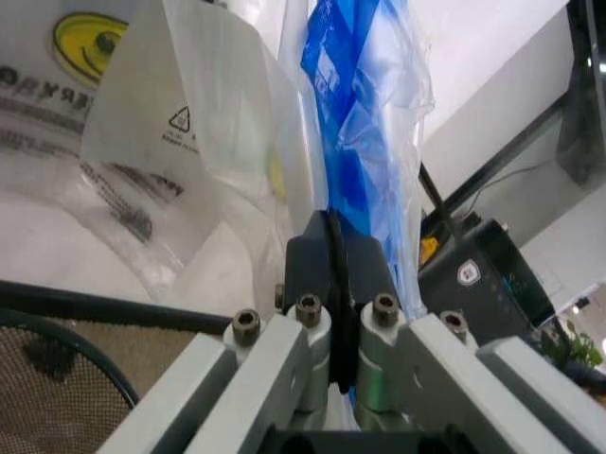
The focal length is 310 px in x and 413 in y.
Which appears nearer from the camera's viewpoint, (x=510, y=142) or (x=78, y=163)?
(x=78, y=163)

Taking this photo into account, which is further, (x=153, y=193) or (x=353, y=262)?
(x=153, y=193)

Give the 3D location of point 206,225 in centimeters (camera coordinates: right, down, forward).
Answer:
(-11.7, -0.3, 37.5)

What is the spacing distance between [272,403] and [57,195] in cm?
40.7

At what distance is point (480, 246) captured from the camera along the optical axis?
0.658m

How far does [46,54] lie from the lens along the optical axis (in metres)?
0.259

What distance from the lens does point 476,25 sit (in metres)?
0.484

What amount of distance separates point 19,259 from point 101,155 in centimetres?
18.1

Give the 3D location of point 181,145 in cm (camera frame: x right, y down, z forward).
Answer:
(-13.1, -6.8, 33.1)

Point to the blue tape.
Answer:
(350, 95)

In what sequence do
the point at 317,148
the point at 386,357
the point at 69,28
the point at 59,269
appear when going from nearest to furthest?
the point at 386,357
the point at 317,148
the point at 69,28
the point at 59,269

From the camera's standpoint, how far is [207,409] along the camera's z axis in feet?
0.231

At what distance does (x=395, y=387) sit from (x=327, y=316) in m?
0.024

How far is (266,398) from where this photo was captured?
0.209 ft

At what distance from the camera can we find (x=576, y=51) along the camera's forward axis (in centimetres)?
107.0

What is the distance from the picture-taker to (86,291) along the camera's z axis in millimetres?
483

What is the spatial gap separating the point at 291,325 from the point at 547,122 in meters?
1.575

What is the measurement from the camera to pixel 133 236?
37.7 cm
